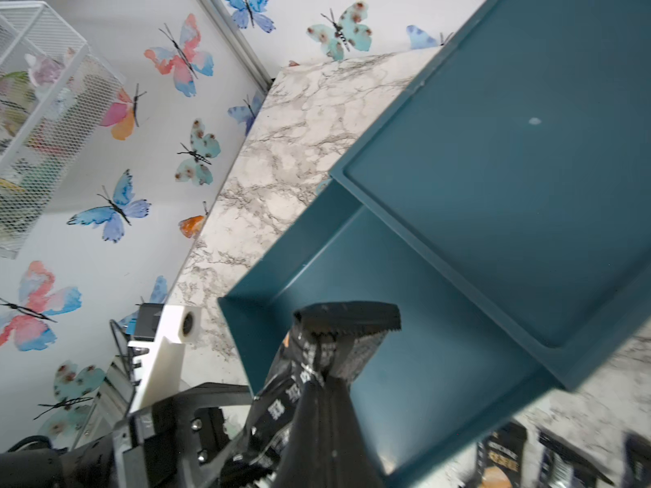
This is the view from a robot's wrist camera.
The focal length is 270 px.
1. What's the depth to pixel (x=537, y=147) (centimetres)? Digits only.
16.3
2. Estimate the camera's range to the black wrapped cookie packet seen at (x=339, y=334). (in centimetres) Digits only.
9.4
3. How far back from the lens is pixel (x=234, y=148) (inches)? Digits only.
29.6
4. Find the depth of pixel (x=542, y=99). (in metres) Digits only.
0.171
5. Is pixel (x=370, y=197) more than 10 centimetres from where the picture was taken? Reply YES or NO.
YES
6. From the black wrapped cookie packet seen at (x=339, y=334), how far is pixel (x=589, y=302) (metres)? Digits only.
0.122
